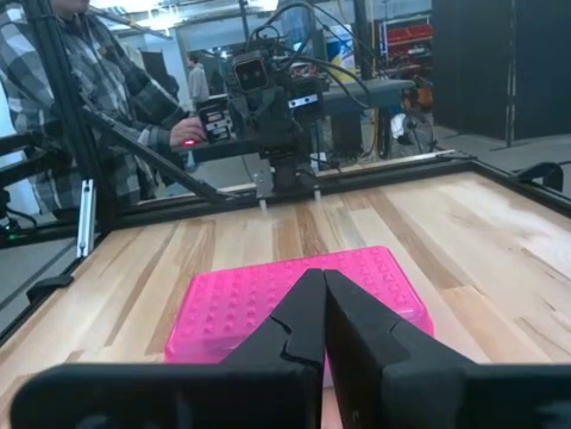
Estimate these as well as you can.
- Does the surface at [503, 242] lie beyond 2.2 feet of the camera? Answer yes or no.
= No
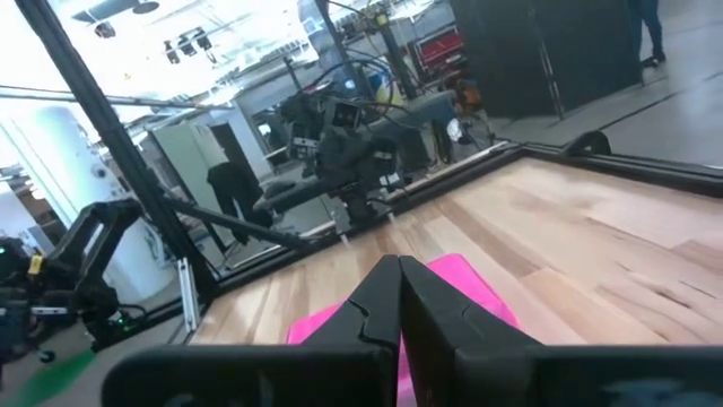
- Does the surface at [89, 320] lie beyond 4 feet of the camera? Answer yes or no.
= No
